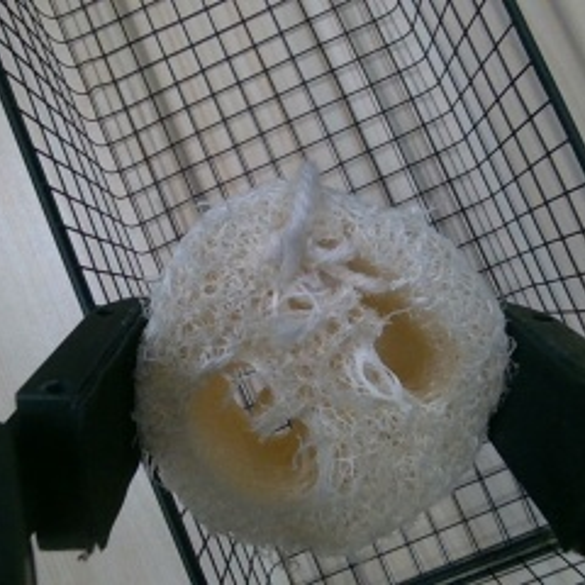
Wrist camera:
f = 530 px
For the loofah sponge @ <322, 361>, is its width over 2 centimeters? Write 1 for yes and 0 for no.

1

